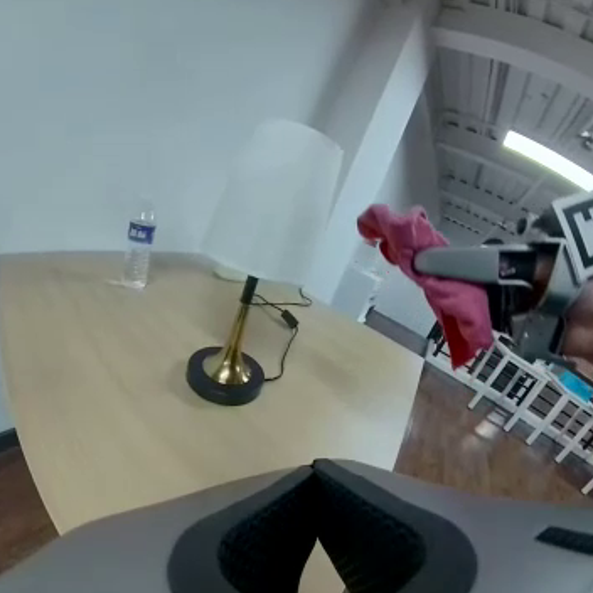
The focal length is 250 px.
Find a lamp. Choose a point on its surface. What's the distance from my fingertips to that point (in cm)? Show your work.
Where the fingertips would meet: at (327, 450), depth ≈ 11.0 cm
Lamp: at (268, 223), depth ≈ 26.3 cm
Forward = object depth - fingertip depth = 26.3 - 11.0 = 15.3 cm
Right of the fingertips ≈ -5.3 cm
Down from the fingertips ≈ -17.4 cm
Distance = √(forward² + right² + down²) = √(15.3² + (-5.3)² + (-17.4)²) = 23.8 cm
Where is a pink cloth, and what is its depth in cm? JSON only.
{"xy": [460, 304], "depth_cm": 19.9}
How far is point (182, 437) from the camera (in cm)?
29.2
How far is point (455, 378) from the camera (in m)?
3.404
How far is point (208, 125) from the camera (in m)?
0.760
